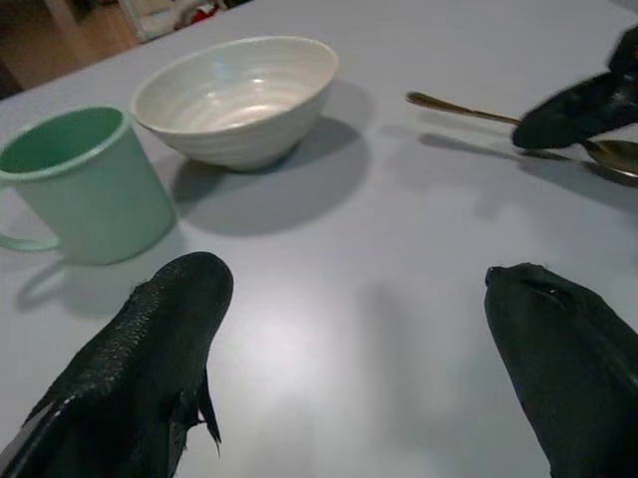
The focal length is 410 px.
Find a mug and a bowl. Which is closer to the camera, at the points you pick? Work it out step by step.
Mug: pixel (78, 166), depth ≈ 22.2 cm
Bowl: pixel (233, 105), depth ≈ 36.4 cm
Compare the depths: 22.2 < 36.4
Closer to the camera: mug
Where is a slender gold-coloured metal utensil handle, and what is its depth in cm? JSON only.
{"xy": [417, 99], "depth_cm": 31.8}
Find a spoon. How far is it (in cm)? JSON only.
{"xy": [616, 154], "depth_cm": 24.4}
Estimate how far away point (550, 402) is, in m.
0.074
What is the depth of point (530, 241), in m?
0.235
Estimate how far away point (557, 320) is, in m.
0.073
